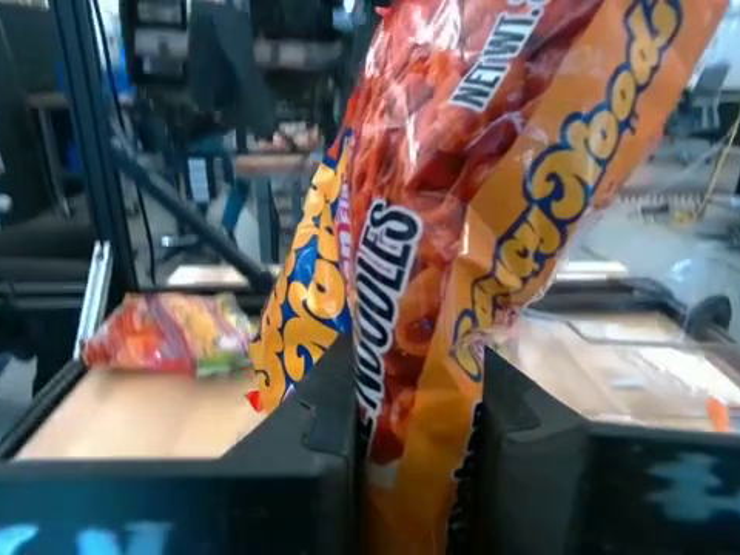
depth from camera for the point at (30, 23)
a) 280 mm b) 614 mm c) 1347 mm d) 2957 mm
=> d
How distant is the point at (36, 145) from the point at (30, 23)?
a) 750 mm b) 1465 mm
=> a
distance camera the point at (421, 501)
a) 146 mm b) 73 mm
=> b
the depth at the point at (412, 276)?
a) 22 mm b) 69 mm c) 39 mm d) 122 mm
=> b
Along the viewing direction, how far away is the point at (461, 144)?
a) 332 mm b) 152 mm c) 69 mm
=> c
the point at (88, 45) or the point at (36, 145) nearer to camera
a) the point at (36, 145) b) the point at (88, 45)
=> b
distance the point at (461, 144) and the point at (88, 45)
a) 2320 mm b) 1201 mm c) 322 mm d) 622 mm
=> d
